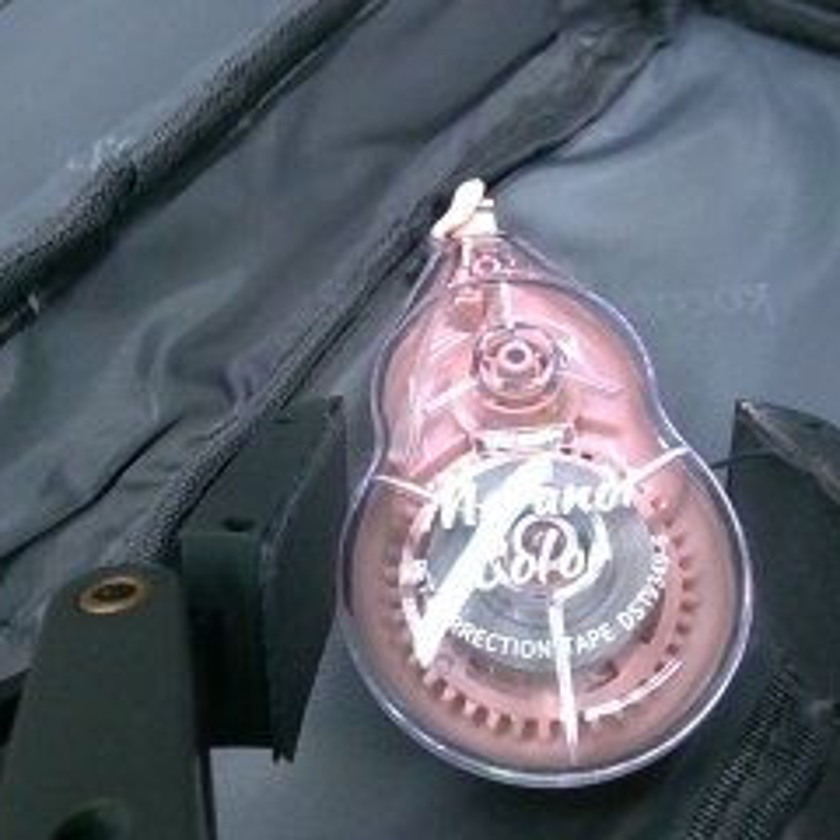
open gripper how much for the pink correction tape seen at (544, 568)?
4.2cm

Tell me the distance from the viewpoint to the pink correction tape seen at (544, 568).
7.8cm

